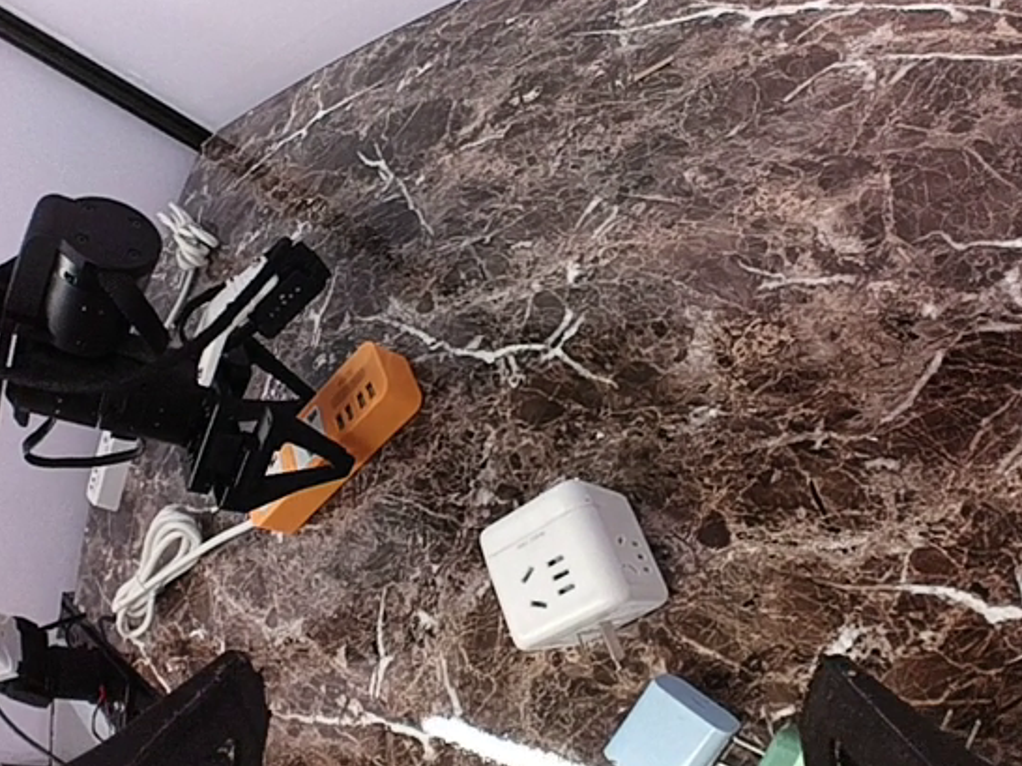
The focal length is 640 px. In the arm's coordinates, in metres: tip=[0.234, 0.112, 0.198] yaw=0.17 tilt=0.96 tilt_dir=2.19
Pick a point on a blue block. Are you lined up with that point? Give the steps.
Blue block: at (674, 733)
Where the gripper would land if lowered straight down: (781, 638)
Offset right in the picture ~ -0.040 m
Offset up in the picture ~ -0.037 m
Picture right, in the arm's axes = (cos(yaw), sin(yaw)) = (cos(0.17), sin(0.17)) = (0.986, 0.169)
Picture up, in the arm's axes = (-sin(yaw), cos(yaw)) = (-0.169, 0.986)
Move = offset right * picture right + offset up * picture up = -0.040 * (0.986, 0.169) + (-0.037) * (-0.169, 0.986) = (-0.033, -0.043) m
Goal = tip + move = (0.234, 0.112) + (-0.033, -0.043) = (0.201, 0.069) m
Length of the move = sqrt((-0.033)**2 + (-0.043)**2) = 0.054 m
Lined up (within 0.02 m)? 0.054 >= 0.02, so no
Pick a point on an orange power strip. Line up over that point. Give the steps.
Orange power strip: at (371, 399)
Where the gripper would land if lowered straight down: (781, 638)
Offset right in the picture ~ -0.222 m
Offset up in the picture ~ 0.143 m
Picture right, in the arm's axes = (cos(yaw), sin(yaw)) = (cos(0.17), sin(0.17)) = (0.986, 0.169)
Picture up, in the arm's axes = (-sin(yaw), cos(yaw)) = (-0.169, 0.986)
Move = offset right * picture right + offset up * picture up = -0.222 * (0.986, 0.169) + 0.143 * (-0.169, 0.986) = (-0.243, 0.103) m
Goal = tip + move = (0.234, 0.112) + (-0.243, 0.103) = (-0.009, 0.215) m
Length of the move = sqrt((-0.243)**2 + 0.103**2) = 0.264 m
Lined up before the move (within 0.02 m)? 0.264 >= 0.02, so no
